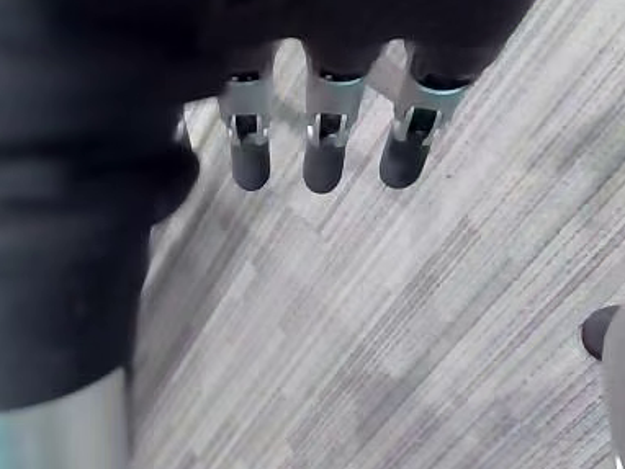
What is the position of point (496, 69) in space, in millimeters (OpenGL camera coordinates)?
(225, 204, -677)

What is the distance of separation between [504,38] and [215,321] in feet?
2.767

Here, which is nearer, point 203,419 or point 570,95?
point 570,95

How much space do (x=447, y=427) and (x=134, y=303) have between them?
25.84 inches

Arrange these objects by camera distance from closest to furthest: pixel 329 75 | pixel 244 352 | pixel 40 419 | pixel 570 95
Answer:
pixel 40 419, pixel 329 75, pixel 570 95, pixel 244 352

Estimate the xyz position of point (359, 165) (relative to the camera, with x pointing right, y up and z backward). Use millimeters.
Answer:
(66, 102, -772)

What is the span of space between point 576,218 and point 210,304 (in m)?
0.588

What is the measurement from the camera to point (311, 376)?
2.535 feet

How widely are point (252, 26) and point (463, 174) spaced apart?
652 mm

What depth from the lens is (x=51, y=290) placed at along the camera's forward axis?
2.42 inches

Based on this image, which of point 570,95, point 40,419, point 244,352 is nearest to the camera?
point 40,419

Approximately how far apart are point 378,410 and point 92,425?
0.683 m

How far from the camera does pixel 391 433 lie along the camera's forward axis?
27.26 inches

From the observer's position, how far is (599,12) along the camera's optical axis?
0.625 m

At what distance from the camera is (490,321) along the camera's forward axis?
0.645m

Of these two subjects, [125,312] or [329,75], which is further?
[329,75]

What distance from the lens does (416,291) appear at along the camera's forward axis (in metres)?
0.699

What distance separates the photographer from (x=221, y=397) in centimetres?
86.0

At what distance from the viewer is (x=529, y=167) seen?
0.644 m

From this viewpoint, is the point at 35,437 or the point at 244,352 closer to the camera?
the point at 35,437

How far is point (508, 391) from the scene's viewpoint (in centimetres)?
62.3

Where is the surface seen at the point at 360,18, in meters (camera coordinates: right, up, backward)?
(0.007, 0.032, -0.078)

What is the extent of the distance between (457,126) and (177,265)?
0.565 meters
